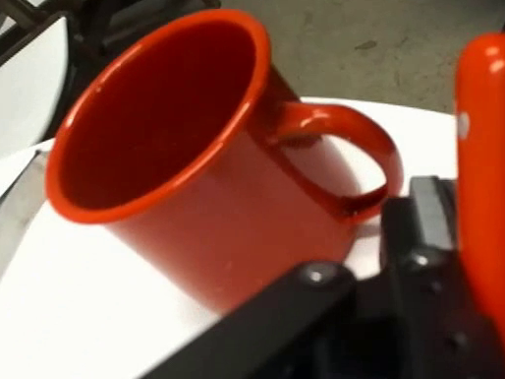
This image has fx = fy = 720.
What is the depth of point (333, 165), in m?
0.26
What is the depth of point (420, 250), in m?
0.13
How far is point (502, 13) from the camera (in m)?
1.49
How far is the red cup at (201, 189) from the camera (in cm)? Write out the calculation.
Real span: about 7.0 cm
Opposite edges: (144, 257), (288, 88)
Span in pixels = sqrt((288 - 144)^2 + (257 - 88)^2) = 222 px
Distance from the camera = focal length * real span / span in pixels = 720 * 7.0 / 222 = 22.7 cm
